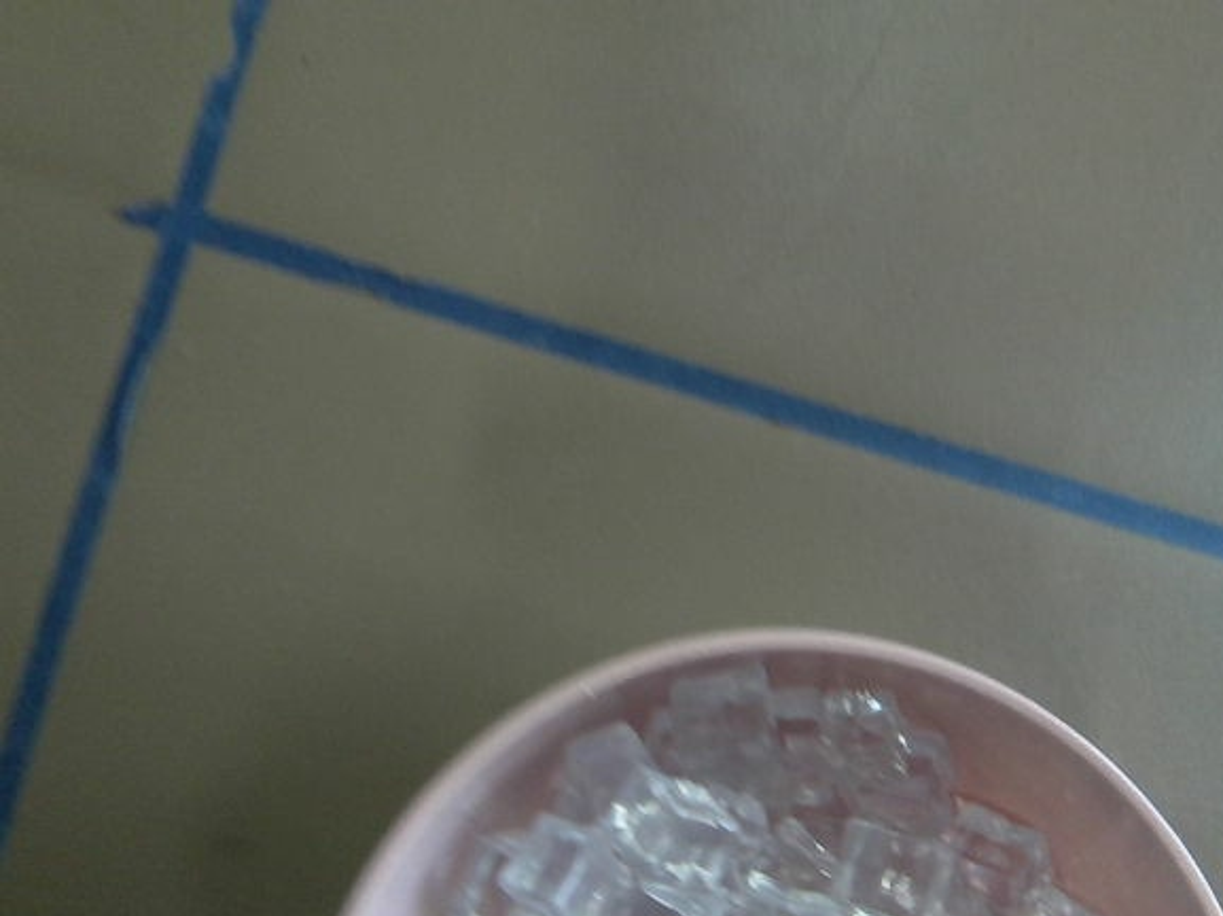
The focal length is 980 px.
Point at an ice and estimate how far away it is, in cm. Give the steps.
Location: (893, 870)
Opposite edges: (842, 858), (942, 886)
Size in the image = sqrt((942 - 842)^2 + (886 - 858)^2) = 104 px
Physical size ≈ 2.7 cm
Depth = focal length * physical size / size in the image = 980 * 2.7 / 104 = 25.4 cm
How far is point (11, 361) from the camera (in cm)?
29.8
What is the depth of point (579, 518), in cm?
30.2
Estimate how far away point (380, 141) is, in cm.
30.3
